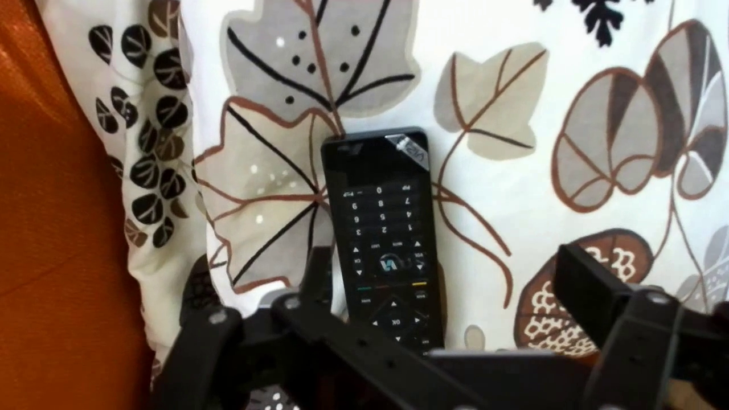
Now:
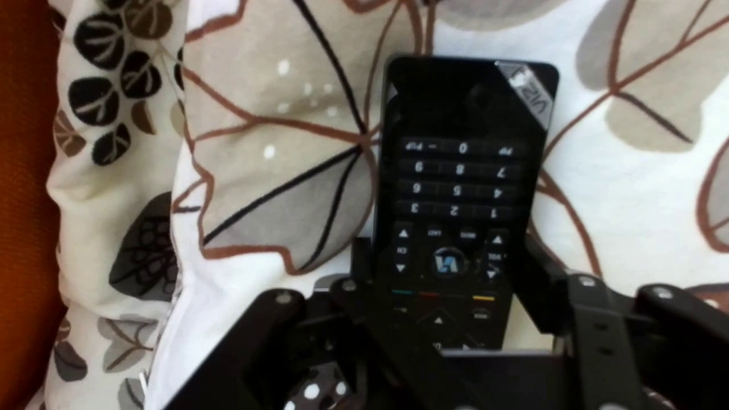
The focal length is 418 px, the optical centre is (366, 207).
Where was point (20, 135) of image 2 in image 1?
[107, 240]
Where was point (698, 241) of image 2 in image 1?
[564, 209]
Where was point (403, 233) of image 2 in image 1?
[355, 249]
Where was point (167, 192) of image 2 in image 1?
[204, 255]
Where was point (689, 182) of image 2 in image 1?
[543, 172]
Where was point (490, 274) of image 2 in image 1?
[419, 267]
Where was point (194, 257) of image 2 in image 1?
[229, 295]
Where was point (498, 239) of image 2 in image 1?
[417, 243]
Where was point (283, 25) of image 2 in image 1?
[249, 146]
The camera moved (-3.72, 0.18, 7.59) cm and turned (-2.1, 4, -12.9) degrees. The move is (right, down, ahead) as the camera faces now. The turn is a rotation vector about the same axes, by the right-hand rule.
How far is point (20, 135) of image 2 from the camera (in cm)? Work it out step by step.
In image 1: (107, 240)
Lens distortion: small
With the camera's turn undone = (107, 240) rotated by (2.1, -4, 12.9) degrees = (66, 161)
Disparity in x = 66 - 20 = 46 px
Pixels from centre = 66 - 366 = -300 px
Depth = (focal length * move right - pixels from centre * move ahead) / disparity = (418 * (-3.72) - (-300) * 7.59) / 46 = (-1554.96 - (-2277)) / 46 = 722.04 / 46 = 15.7 cm
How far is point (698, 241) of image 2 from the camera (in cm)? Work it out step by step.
In image 1: (564, 209)
Lens distortion: small
With the camera's turn undone = (564, 209) rotated by (2.1, -4, 12.9) degrees = (526, 234)
Disparity in x = 526 - 698 = -172 px
Pixels from centre = 526 - 366 = 160 px
Depth = (focal length * move right - pixels from centre * move ahead) / disparity = (418 * (-3.72) - 160 * 7.59) / (-172) = (-1554.96 - 1214.4) / (-172) = -2769.36 / (-172) = 16.1 cm
